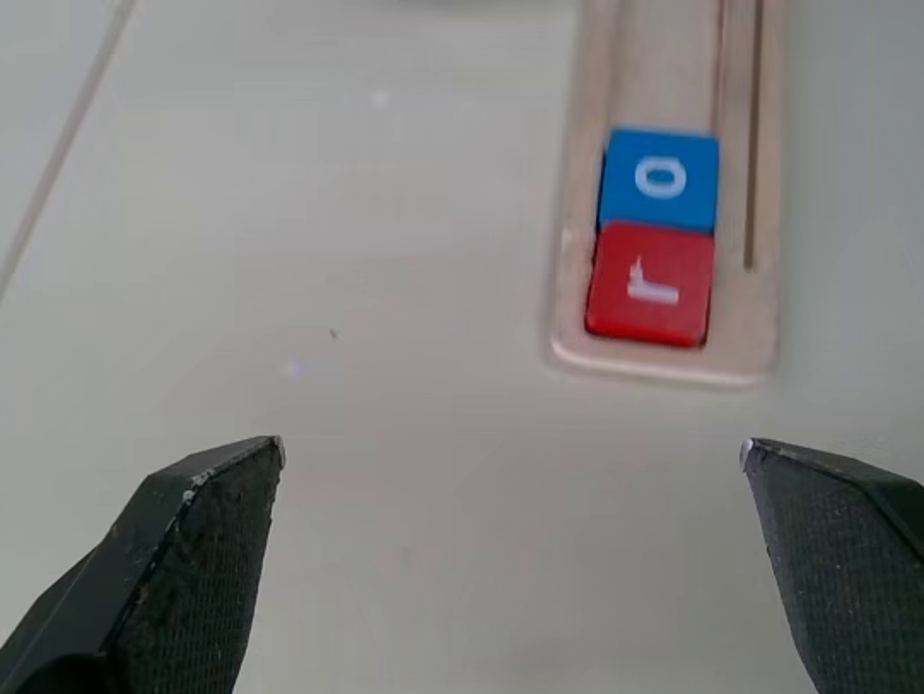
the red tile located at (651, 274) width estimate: 1.1 inches
